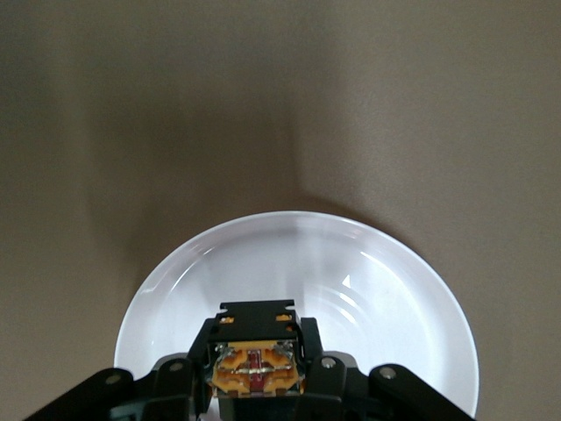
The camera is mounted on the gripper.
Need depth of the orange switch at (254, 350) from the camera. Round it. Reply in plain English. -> Relative to the camera, the orange switch at (254, 350) sits at a depth of 12 cm.
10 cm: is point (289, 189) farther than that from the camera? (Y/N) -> Y
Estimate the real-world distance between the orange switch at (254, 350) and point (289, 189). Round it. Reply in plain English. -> The estimated distance from point (289, 189) to the orange switch at (254, 350) is 8 cm.
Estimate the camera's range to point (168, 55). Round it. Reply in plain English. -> In camera coordinates, point (168, 55) has a depth of 17 cm.
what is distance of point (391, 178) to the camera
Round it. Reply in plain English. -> Point (391, 178) sits 17 cm from the camera.
